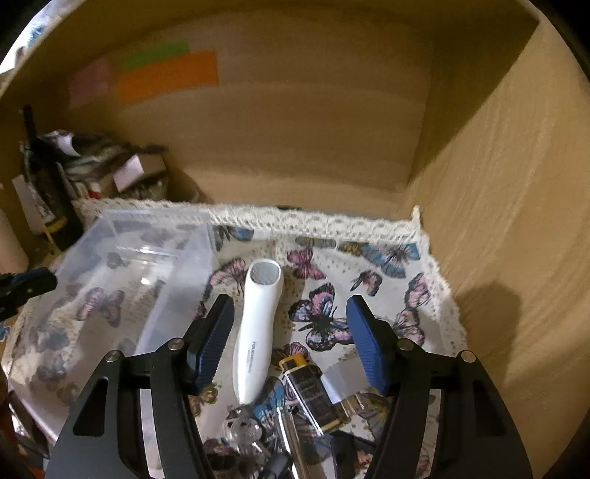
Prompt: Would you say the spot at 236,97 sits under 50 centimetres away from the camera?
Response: Yes

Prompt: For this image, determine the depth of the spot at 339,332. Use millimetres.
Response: It's about 211 millimetres away.

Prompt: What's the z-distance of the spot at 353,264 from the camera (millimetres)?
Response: 278 millimetres.

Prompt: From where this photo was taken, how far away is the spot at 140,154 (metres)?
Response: 0.289 metres from the camera.

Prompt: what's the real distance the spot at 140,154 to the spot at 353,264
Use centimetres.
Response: It comes to 36.1 centimetres.

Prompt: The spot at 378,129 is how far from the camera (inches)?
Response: The depth is 11.4 inches.

